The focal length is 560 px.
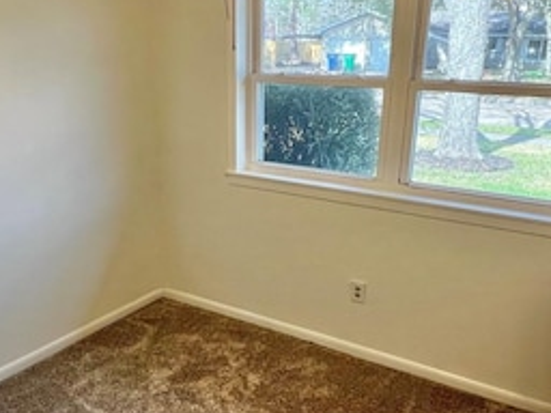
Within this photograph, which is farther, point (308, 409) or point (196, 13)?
point (196, 13)

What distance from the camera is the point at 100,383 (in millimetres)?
2594

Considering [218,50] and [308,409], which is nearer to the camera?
[308,409]

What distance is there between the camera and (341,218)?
2.77m

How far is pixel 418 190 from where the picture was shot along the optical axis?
2615 millimetres

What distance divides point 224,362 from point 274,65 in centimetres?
154

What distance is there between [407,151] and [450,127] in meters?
0.21

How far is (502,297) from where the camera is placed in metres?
2.43

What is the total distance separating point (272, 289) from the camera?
3.10 m

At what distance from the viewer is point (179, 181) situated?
3.27 m

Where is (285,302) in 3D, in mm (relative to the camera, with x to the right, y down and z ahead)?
(51, 543, 3072)

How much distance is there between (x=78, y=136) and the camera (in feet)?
9.28

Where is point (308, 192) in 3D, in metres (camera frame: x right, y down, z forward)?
(0.16, -0.06, 2.82)

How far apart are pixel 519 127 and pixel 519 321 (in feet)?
2.69

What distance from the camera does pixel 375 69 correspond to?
104 inches

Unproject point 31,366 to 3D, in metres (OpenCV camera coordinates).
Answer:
(-1.23, 0.81, 2.72)

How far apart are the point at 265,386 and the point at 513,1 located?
1.95 metres

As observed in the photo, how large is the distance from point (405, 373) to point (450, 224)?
797 mm

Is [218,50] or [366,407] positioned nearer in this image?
[366,407]

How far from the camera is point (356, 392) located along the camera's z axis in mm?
2570

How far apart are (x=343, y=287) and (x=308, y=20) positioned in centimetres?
132
